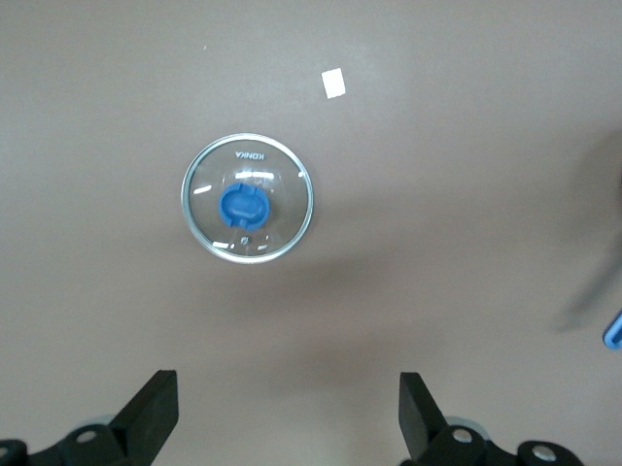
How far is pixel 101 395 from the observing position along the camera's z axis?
569 millimetres

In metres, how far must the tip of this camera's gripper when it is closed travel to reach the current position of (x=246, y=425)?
0.50

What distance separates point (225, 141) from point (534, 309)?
510 millimetres

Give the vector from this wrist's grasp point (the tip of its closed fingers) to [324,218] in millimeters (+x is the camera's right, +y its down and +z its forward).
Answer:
(24, -87, 353)

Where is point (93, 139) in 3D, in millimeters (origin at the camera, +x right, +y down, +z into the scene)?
(-281, -125, 477)

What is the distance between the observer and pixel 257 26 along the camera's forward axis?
454 millimetres

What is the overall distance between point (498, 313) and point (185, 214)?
0.48 metres

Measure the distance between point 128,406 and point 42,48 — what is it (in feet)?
1.67

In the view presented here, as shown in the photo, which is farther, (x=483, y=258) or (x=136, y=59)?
(x=483, y=258)

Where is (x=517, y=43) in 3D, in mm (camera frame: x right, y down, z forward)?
(258, -246, 472)

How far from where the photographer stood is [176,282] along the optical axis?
1.739 ft

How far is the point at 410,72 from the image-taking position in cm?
47.5

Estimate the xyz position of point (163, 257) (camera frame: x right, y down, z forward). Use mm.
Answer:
(-208, 28, 521)

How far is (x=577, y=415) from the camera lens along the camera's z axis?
24.36 inches

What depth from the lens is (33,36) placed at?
0.45 m

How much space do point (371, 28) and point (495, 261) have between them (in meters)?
0.36

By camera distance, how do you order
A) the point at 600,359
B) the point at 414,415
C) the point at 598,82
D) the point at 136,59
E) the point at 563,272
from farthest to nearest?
the point at 600,359 → the point at 563,272 → the point at 598,82 → the point at 136,59 → the point at 414,415

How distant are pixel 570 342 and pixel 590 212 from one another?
0.21m

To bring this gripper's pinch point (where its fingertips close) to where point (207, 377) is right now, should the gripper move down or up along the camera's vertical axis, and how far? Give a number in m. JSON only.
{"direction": "down", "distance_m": 0.150}

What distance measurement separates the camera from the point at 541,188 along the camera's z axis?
1.706 feet

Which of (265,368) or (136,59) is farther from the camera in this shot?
(265,368)

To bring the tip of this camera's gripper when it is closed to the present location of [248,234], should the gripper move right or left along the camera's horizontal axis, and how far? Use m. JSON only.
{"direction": "left", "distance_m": 0.080}

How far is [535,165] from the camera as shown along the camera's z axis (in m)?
0.51

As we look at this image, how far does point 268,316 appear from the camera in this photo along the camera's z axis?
21.61 inches

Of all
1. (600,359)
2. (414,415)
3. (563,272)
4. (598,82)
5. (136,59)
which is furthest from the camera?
(600,359)

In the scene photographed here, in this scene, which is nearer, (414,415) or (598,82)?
(414,415)

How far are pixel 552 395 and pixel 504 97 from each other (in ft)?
1.56
